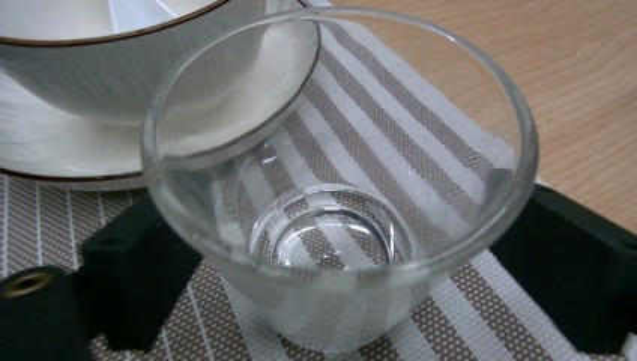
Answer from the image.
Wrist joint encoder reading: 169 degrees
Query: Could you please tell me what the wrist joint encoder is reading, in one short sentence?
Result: The wrist joint encoder reads 169 degrees.
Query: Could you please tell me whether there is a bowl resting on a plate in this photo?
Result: Yes, there is.
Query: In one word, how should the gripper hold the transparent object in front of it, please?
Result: Gently
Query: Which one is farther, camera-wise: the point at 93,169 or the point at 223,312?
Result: the point at 93,169
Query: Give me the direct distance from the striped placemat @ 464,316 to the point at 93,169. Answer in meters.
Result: about 0.170 metres
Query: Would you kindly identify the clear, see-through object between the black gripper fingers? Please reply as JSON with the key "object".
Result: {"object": "glass"}
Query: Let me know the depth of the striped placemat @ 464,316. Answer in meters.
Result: about 0.121 metres
